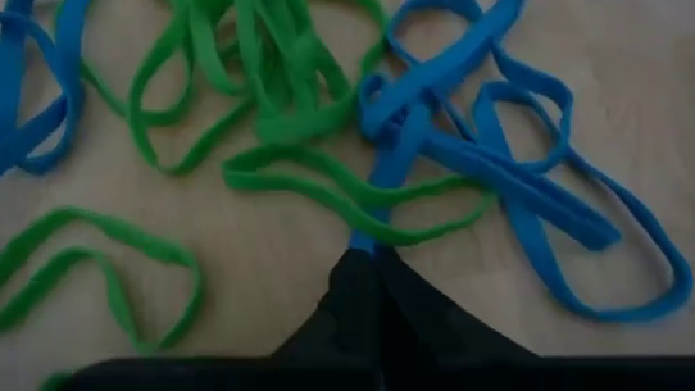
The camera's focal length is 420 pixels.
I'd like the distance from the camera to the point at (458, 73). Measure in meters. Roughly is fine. ~0.12 meters
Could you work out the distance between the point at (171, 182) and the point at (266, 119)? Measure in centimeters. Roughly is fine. ~3 centimeters
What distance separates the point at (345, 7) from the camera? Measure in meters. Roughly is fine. ~0.13 meters
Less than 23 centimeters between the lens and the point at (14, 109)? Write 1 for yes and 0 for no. 1
